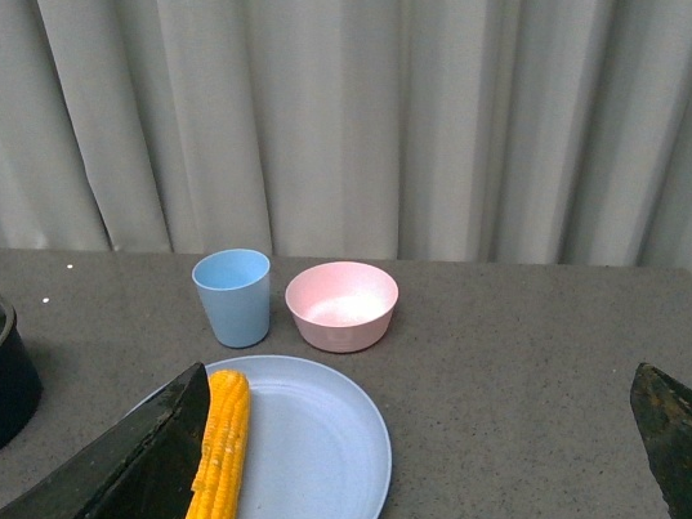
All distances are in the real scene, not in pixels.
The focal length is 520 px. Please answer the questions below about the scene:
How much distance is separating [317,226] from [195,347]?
22.9 cm

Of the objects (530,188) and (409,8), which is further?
(530,188)

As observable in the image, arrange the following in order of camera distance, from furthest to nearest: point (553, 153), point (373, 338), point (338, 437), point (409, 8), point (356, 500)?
point (553, 153) > point (409, 8) > point (373, 338) > point (338, 437) > point (356, 500)

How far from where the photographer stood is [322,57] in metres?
0.569

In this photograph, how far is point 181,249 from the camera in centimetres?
74.0

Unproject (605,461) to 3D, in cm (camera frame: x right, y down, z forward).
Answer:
(21.0, 16.4, 40.3)

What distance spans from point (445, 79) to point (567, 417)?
382 millimetres

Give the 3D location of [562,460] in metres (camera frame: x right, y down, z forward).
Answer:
(0.176, 0.163, 0.406)

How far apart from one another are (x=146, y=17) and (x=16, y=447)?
0.458 m

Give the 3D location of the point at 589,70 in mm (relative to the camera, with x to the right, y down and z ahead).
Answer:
(271, -211, 557)

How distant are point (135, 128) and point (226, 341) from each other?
0.302 meters

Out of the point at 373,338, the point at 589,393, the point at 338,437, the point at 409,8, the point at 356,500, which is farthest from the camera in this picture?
the point at 409,8

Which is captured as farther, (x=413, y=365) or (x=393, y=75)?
(x=393, y=75)

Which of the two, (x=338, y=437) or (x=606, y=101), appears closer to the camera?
(x=338, y=437)

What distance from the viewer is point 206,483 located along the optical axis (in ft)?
1.146

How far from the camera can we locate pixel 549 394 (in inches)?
18.39

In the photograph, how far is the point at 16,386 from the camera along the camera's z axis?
1.483ft

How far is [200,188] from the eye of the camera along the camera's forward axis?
66.0 cm

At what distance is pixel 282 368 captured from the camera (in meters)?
0.480

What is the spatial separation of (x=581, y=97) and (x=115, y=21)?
53.4 centimetres

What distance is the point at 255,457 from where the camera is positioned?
41.7 cm

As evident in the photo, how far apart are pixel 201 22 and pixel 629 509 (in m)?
0.600

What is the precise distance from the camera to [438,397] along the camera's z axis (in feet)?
1.548
